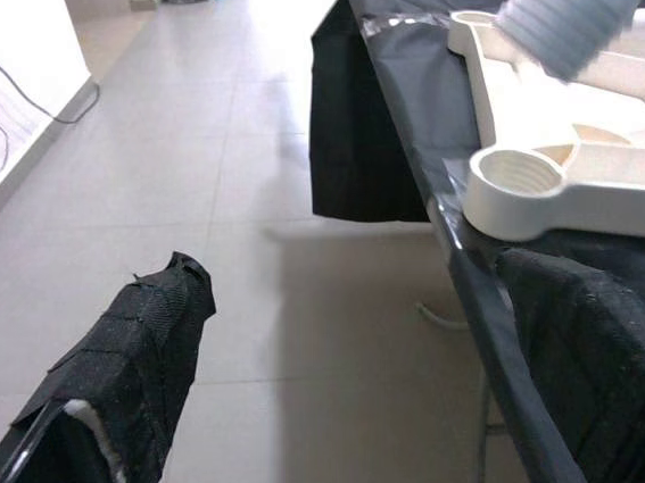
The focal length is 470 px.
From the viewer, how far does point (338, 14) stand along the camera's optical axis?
73.0cm

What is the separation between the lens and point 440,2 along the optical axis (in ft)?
1.88

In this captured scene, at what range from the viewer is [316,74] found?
0.83m

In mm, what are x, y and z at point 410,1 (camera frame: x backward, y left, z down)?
(-570, -109, -299)

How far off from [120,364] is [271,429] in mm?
895

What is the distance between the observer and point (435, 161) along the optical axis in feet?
1.10

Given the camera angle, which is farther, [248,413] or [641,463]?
[248,413]

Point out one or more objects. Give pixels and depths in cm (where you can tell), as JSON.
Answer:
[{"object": "black cloth", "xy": [368, 128]}, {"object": "round threaded socket", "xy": [517, 174], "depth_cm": 30.0}]

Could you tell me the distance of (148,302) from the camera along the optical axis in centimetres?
7.8

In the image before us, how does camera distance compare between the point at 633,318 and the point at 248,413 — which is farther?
the point at 248,413

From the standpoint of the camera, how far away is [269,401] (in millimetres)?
926

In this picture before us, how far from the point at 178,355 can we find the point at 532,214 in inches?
9.72

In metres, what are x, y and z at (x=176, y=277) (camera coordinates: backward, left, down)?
(-0.089, 0.028, 0.007)

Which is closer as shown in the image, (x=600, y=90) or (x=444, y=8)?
(x=600, y=90)

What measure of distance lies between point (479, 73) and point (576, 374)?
0.37 m

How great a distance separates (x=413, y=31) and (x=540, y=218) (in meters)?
0.31

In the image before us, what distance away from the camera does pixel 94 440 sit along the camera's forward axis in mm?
62

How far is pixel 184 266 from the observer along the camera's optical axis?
0.10 metres
